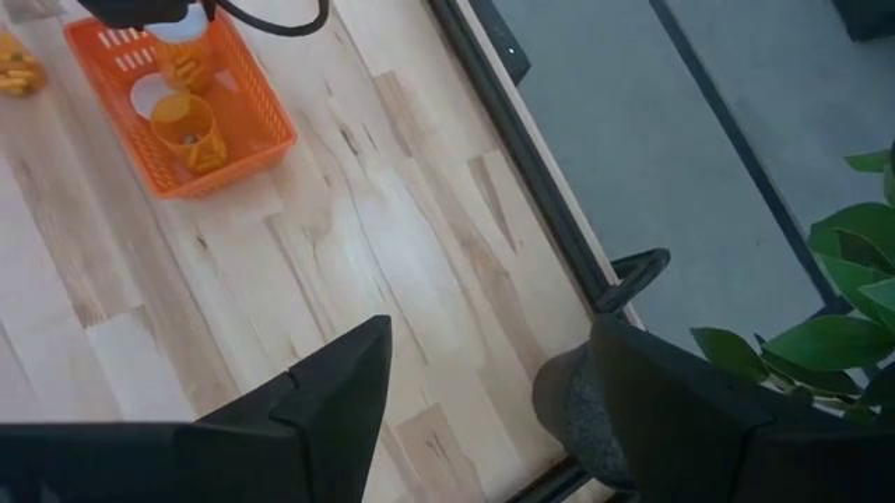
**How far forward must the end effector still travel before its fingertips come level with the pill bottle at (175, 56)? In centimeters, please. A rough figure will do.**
31

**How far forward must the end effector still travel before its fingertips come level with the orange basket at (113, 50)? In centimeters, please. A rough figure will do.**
30

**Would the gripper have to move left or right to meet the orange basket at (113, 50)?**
left

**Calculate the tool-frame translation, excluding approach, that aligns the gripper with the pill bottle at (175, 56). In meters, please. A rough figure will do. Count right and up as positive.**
[-0.24, 0.08]

